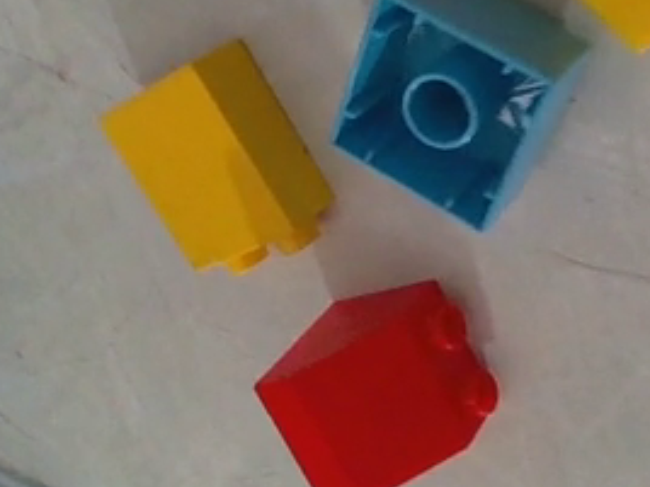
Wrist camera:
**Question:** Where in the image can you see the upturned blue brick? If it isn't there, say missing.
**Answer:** [457, 93]

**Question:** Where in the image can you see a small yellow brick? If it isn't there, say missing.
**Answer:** [219, 153]

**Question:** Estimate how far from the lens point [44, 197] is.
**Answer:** 24.9 cm

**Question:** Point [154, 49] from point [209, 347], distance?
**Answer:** 7.7 cm

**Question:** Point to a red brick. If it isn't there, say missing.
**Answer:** [379, 398]

